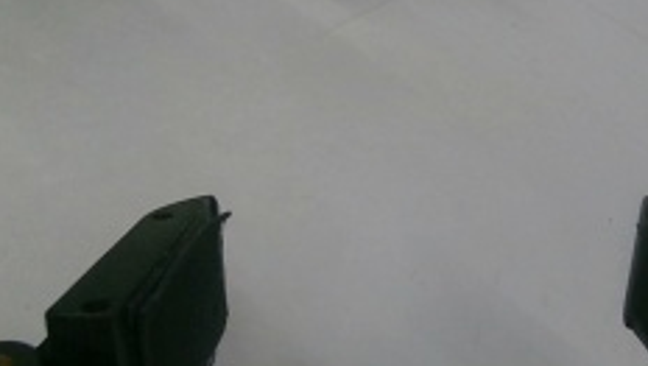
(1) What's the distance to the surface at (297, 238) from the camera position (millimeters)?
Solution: Maybe 161mm.
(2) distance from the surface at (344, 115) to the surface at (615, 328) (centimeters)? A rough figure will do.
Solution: I'd say 10cm.
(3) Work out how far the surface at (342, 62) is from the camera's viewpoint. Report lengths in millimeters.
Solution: The camera is 217mm from the surface at (342, 62).
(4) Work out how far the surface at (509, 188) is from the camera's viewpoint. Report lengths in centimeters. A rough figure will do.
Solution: It's about 19cm away.
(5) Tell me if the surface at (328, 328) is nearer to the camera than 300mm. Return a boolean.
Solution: true
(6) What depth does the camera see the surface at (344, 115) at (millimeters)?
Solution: About 199mm.
